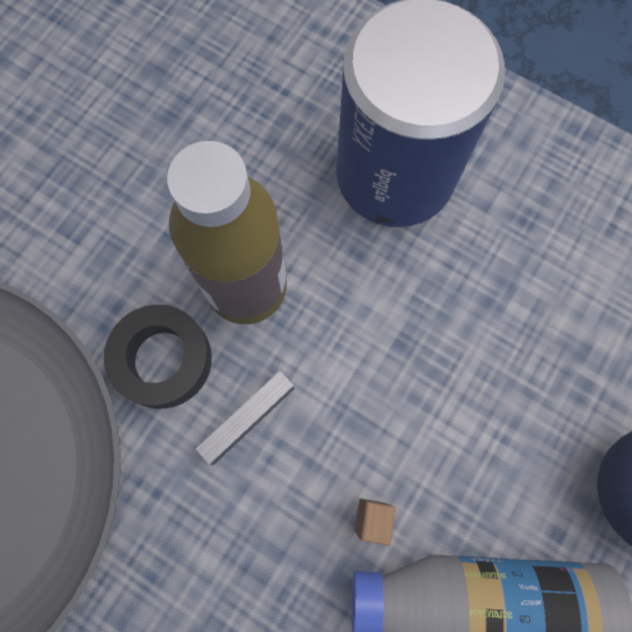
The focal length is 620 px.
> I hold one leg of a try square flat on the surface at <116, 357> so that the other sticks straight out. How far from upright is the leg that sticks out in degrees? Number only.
0
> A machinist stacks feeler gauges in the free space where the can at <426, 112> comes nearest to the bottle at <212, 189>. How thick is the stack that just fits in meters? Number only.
0.055
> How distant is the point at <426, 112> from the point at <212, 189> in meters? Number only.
0.105
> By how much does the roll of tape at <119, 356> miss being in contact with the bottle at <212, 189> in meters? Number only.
0.013
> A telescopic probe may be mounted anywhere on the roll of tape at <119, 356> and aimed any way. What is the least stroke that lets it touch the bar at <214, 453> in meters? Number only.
0.025
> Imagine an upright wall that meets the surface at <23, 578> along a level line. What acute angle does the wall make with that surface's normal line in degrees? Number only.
0
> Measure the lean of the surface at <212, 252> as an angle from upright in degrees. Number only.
22
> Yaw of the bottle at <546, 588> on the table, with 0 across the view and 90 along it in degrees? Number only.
3
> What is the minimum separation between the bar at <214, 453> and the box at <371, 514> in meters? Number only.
0.068
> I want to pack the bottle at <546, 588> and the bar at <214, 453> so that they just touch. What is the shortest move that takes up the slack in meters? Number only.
0.090
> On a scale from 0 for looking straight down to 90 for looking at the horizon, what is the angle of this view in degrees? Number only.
14
